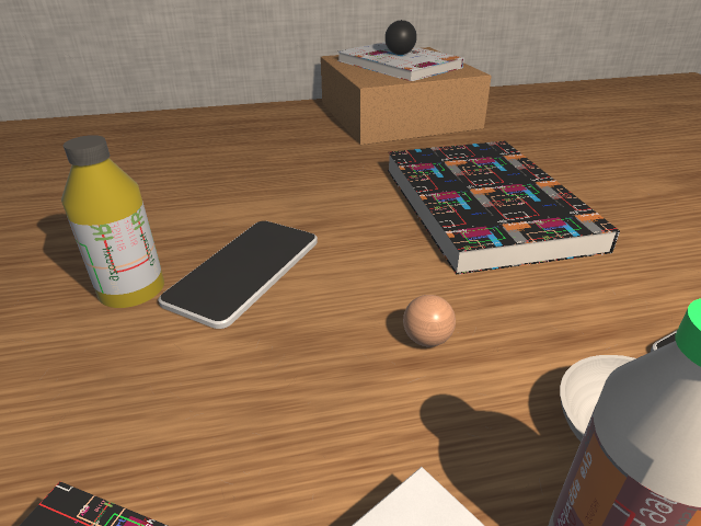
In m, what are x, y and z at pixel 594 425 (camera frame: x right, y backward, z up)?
(0.108, -0.222, -0.072)

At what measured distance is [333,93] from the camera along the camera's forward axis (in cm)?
84.1

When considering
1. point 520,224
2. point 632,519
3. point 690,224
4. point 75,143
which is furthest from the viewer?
point 690,224

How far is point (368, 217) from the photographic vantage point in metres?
0.574

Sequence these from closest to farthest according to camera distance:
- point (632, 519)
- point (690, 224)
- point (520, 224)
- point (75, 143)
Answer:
point (632, 519) < point (75, 143) < point (520, 224) < point (690, 224)

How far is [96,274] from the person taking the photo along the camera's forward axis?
427 millimetres

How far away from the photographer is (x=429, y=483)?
0.272 meters

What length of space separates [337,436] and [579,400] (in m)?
0.167

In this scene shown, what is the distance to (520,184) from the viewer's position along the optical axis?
0.579 meters

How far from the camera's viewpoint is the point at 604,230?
493mm

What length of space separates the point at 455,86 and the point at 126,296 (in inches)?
21.82

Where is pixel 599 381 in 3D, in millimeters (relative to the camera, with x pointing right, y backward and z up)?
(175, -352, -83)

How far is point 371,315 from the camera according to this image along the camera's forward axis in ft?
1.424

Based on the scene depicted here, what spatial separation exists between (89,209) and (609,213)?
0.534 metres

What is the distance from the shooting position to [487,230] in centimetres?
49.5

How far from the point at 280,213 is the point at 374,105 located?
0.250 metres

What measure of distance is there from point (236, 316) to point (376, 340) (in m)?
0.121

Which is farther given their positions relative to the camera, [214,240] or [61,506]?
[214,240]

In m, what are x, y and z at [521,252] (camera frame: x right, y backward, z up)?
(0.165, -0.486, 0.010)

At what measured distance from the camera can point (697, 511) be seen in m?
0.193

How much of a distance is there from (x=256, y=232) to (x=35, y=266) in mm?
219

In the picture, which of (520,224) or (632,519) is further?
(520,224)

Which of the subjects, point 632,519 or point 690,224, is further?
point 690,224
